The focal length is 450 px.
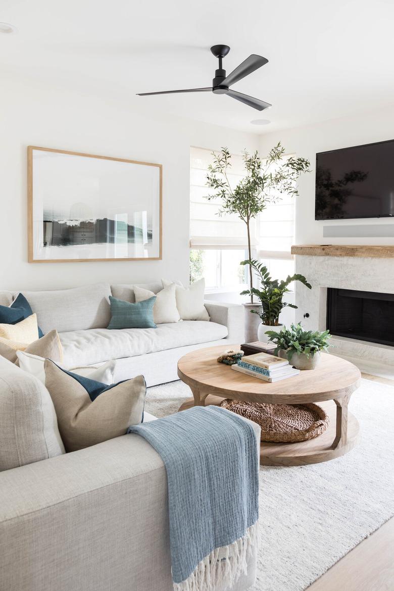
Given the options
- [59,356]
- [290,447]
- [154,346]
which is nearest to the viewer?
[59,356]

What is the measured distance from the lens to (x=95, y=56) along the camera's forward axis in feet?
11.2

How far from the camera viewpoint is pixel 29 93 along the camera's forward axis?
3955 millimetres

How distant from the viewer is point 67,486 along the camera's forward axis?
1.05 meters

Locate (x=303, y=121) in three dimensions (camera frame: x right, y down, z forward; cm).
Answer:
(124, -203, 523)

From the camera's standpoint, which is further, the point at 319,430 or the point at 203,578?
the point at 319,430

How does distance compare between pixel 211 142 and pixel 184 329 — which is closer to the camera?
pixel 184 329

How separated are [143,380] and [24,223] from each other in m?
3.16

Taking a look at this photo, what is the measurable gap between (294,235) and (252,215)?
0.88 meters

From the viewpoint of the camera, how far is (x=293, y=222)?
18.8 feet

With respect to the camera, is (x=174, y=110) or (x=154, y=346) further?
(x=174, y=110)

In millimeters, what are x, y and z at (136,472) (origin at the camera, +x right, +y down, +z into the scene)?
(-152, 445, 1133)

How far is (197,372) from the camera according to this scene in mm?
2730

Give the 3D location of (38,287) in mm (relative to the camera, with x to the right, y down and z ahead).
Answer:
(-1469, -72, 4152)

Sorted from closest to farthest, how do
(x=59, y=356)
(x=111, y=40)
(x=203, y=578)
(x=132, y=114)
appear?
(x=203, y=578) → (x=59, y=356) → (x=111, y=40) → (x=132, y=114)

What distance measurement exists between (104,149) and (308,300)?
2.84 meters

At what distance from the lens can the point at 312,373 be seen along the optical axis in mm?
2701

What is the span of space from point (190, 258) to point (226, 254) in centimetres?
59

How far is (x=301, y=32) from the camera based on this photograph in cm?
299

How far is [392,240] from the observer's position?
4586 millimetres

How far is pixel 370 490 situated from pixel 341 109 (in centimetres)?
391

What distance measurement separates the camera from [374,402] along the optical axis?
3447 mm

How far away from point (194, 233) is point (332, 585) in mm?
4278
